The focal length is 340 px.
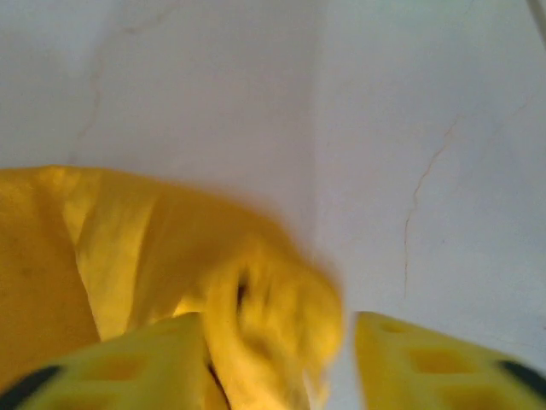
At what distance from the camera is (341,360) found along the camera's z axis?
0.25 metres

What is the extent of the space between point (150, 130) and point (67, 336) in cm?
13.2

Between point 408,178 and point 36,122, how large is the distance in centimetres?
27.7

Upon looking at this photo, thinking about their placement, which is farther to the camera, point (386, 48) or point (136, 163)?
point (386, 48)

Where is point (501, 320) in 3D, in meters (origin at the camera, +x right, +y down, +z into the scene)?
(0.211, 0.107, 0.308)

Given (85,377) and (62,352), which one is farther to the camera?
(62,352)

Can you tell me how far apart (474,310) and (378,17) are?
0.28 metres

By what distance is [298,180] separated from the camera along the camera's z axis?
0.25 meters

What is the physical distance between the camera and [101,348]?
71 millimetres

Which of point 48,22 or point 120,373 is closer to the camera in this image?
point 120,373

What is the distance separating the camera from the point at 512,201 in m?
0.34

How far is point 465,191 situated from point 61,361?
0.34 metres

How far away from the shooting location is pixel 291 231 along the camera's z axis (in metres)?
0.25

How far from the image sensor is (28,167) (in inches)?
7.61

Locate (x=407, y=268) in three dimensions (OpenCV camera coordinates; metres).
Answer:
(0.112, 0.053, 0.278)

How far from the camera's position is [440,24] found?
0.34m

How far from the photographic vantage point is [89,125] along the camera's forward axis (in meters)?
0.21

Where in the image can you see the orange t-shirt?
(111, 248)
